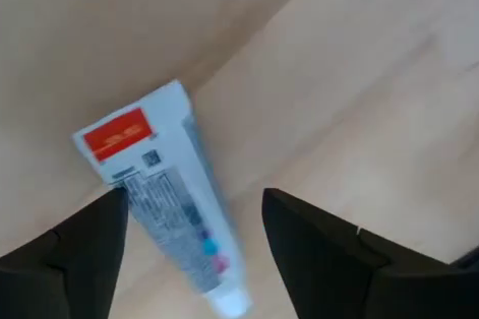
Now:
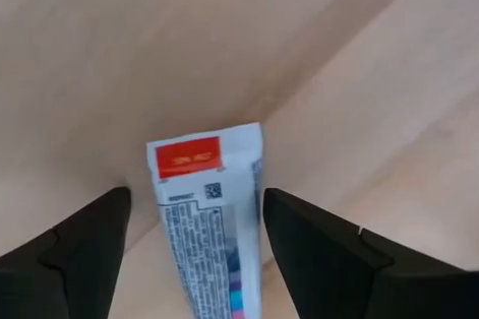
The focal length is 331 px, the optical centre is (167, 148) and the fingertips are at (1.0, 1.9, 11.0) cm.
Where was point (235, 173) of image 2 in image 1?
[168, 136]
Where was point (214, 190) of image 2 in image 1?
[152, 158]
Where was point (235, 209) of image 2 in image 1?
[179, 169]
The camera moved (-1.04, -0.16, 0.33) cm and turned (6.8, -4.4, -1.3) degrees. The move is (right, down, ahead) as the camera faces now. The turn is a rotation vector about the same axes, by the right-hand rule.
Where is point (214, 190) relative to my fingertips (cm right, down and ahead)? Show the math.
Match in image 1: (152, 158)
Lens distortion: small
Without the rotation = (152, 158) rotated by (-6.8, 4.4, 1.3) degrees = (177, 198)
Disparity in x = 177 - 214 = -37 px
Pixels from centre = 177 - 167 = 10 px
Depth = (focal length * move right - pixels from centre * move ahead) / disparity = (331 * (-1.04) - 10 * 0.33) / (-37) = (-344.24 - 3.3) / (-37) = -347.54 / (-37) = 9.4 cm
Right of the camera = (x - centre x) * depth / focal length = (214 - 167) * 9.4 / 331 = 1.3 cm
Down from the camera = (y - centre y) * depth / focal length = (190 - 148) * 9.4 / 331 = 1.2 cm
From the fingertips = (right, down, depth) - fingertips = (1.3, 1.2, 9.4) - (1.0, 1.9, 11.0) = (0.3, -0.7, -1.6) cm
Between the fingers? maybe
